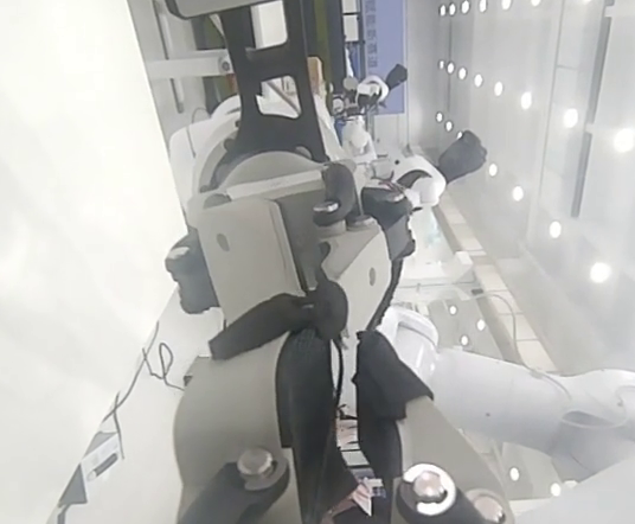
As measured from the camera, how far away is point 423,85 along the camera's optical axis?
7.179 m

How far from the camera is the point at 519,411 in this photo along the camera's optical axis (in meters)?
0.530

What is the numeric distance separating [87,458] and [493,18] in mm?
7054

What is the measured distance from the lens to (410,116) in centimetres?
695.4

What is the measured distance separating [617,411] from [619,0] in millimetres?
5755

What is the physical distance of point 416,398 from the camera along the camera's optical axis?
10.9 centimetres

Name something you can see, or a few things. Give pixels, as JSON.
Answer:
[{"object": "short black zip tie", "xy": [281, 325]}]

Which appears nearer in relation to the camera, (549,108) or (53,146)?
(53,146)

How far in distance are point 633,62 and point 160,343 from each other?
15.745 ft

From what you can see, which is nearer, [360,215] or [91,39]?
[360,215]

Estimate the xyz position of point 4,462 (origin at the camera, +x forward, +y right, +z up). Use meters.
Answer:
(0.367, -0.216, -0.144)

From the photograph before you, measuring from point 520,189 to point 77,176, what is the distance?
6.860m

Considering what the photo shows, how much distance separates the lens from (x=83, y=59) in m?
0.598

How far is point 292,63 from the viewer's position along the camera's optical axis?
251 millimetres

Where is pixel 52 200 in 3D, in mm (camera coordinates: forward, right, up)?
(492, -224, 43)

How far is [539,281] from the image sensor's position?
591.6 cm

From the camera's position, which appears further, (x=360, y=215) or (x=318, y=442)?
(x=360, y=215)

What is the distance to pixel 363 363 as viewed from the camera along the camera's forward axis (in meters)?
0.121
